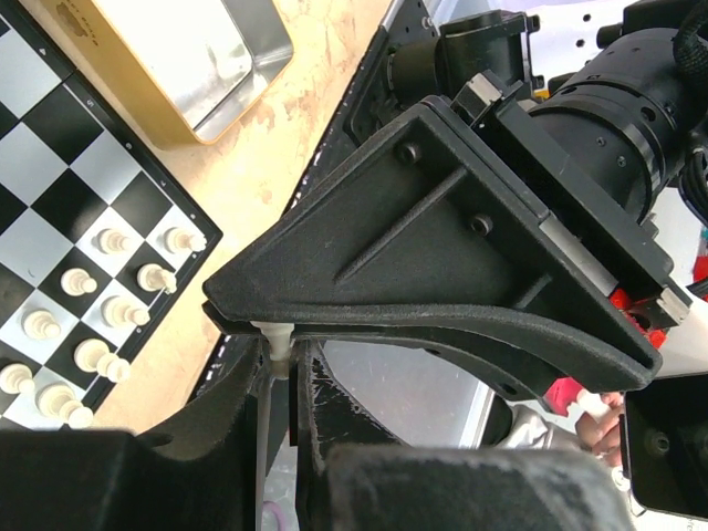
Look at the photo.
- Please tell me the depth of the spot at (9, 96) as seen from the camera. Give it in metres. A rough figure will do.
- 0.23 metres
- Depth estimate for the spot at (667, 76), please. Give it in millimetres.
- 180 millimetres
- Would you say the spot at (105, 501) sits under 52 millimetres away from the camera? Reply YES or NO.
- YES
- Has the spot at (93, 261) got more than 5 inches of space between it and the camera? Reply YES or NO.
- YES
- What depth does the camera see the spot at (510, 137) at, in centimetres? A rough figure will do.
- 14 centimetres
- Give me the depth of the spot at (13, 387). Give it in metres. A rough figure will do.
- 0.24 metres
